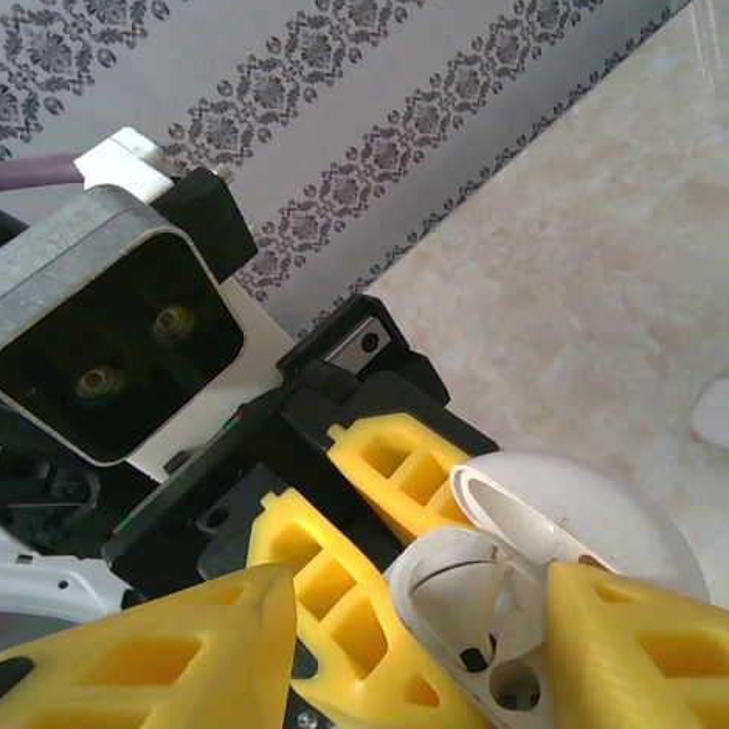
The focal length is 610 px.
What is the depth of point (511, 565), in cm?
9.9
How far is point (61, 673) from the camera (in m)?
0.061
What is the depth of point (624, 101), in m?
0.638
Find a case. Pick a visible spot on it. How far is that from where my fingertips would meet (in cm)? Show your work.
Where the fingertips would meet: pixel (421, 593), depth ≈ 9.3 cm
Case: pixel (604, 520), depth ≈ 8.8 cm
Ahead = object depth - fingertip depth = 8.8 - 9.3 = -0.5 cm
Right of the fingertips ≈ 2.6 cm
Down from the fingertips ≈ -1.3 cm
Distance = √(ahead² + right² + down²) = √((-0.5)² + 2.6² + (-1.3)²) = 2.9 cm
